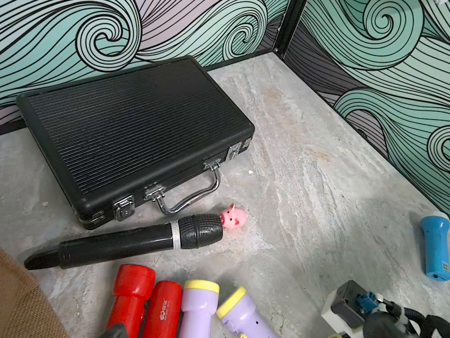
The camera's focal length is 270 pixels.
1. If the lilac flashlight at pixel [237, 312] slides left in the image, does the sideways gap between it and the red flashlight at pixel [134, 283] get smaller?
yes
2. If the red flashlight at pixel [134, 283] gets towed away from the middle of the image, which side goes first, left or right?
left
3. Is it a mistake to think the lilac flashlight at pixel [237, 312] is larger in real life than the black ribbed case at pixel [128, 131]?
yes
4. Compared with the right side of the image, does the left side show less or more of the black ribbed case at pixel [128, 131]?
more
